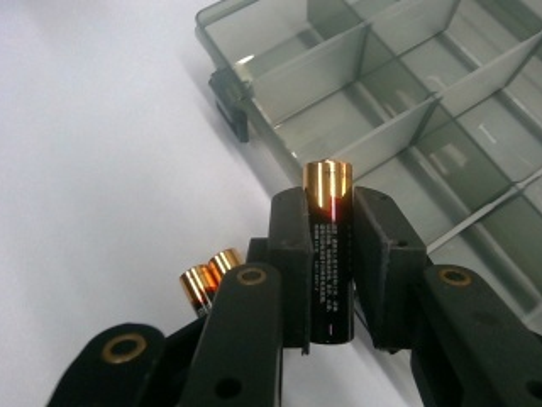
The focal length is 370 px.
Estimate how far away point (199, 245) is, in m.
0.181
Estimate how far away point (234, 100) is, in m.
0.166
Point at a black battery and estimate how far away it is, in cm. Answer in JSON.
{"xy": [326, 255], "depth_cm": 9.6}
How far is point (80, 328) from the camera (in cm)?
17.1
